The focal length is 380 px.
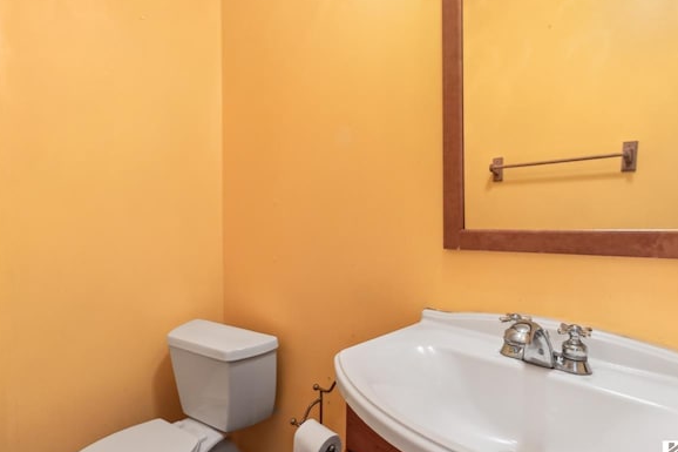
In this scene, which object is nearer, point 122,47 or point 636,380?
point 636,380

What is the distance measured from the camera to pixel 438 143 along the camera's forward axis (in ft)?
3.21

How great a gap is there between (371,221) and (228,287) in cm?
88

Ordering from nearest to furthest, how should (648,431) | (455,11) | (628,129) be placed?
(648,431)
(628,129)
(455,11)

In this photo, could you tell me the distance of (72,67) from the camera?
1309 mm

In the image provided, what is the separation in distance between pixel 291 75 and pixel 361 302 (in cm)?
84

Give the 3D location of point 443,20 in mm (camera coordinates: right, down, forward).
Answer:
(261, -513, 944)

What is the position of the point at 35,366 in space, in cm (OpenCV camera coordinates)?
(-103, 48, 126)

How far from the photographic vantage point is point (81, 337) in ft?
4.43

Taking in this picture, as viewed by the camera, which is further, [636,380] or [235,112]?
[235,112]

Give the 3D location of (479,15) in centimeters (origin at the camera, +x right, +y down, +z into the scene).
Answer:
(34, -51, 91)

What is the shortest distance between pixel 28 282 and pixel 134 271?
33cm

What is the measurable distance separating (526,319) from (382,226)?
18.1 inches

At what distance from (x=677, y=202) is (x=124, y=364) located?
5.67ft

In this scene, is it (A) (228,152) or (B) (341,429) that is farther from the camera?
(A) (228,152)

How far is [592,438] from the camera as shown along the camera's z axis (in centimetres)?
63

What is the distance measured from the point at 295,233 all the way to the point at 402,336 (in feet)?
2.00

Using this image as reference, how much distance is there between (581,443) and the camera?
0.64m

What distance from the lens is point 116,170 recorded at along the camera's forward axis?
1.41 meters

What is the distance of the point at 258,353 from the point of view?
132 centimetres

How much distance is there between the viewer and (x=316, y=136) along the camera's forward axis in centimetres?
127

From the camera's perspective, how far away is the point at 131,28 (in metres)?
1.44

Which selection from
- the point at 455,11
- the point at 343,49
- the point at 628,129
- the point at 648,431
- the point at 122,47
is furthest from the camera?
the point at 122,47
